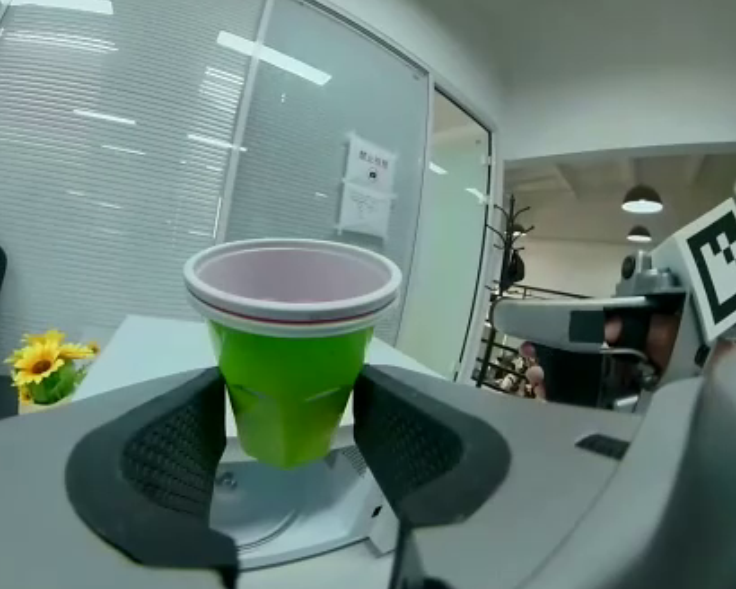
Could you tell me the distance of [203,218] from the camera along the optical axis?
845 millimetres

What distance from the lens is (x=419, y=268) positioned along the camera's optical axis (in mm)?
1762

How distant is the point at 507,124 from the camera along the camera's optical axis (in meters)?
2.187

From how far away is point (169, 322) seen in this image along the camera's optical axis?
1.155ft

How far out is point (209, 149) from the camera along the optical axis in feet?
2.569

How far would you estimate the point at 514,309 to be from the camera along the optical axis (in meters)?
0.187

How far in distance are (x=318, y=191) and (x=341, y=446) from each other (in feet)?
3.531

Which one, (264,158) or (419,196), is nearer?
(264,158)

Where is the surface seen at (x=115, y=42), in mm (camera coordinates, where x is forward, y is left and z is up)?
(412, 847, 883)

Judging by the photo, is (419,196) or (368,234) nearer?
(368,234)

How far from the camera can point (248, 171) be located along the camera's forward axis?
2.976 ft

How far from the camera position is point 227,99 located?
766 mm

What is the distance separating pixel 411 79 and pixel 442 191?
2.437ft

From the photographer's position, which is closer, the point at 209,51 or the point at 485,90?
the point at 209,51

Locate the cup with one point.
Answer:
(293, 352)

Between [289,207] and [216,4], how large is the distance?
0.975m

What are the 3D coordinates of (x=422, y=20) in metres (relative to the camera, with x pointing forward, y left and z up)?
(1.351, -0.531, 1.825)

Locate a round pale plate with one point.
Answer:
[289,503]

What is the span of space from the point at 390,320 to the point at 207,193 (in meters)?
1.186
